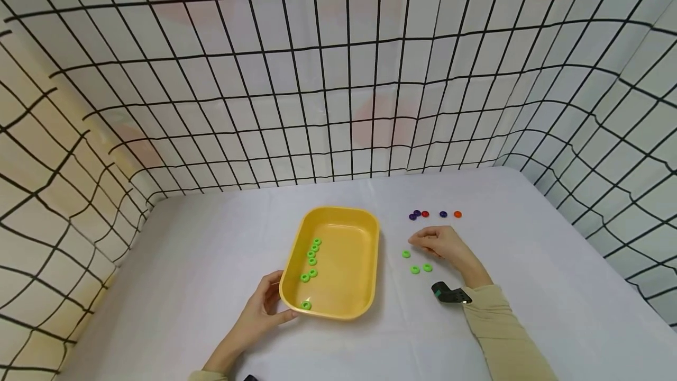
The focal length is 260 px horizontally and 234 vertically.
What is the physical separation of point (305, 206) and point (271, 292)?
249 mm

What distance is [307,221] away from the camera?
532 millimetres

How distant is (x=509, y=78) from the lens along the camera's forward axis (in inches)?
21.00

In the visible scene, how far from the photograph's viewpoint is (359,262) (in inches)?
20.61

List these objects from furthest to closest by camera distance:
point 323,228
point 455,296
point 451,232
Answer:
1. point 323,228
2. point 451,232
3. point 455,296

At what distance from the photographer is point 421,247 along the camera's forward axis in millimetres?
515

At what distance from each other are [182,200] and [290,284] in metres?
0.422

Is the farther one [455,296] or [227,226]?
[227,226]

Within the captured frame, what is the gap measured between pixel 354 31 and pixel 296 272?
50.2 cm

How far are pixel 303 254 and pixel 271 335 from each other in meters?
0.165

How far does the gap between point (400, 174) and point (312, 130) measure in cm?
28.2

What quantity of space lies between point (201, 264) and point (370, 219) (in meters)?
0.378

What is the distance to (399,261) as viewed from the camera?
52.7 cm

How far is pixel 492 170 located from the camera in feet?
2.348

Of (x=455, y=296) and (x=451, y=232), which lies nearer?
(x=455, y=296)

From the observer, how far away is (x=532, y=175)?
2.331 feet

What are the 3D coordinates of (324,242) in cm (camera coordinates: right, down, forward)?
(-1.8, 12.5, 56.3)

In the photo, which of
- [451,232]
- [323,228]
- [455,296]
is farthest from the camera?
[323,228]

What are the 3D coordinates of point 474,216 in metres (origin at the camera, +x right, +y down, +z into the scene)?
(0.331, 0.063, 0.599)

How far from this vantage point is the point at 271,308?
0.465 meters

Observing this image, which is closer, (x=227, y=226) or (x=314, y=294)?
(x=314, y=294)

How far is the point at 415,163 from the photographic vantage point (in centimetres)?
68.7

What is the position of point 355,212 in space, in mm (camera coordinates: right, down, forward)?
(47, 49, 534)
